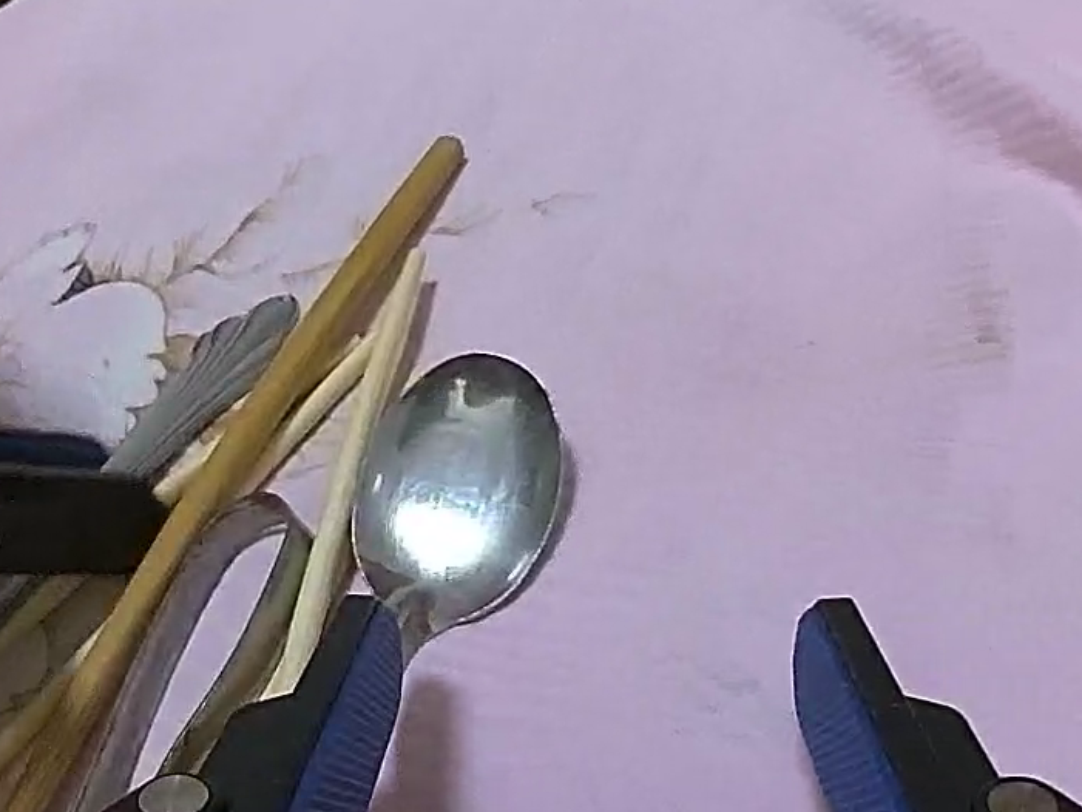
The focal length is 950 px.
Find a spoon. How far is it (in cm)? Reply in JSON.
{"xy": [465, 485], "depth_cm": 15.2}
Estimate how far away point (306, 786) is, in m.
0.082
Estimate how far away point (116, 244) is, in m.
0.220
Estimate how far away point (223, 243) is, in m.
0.217
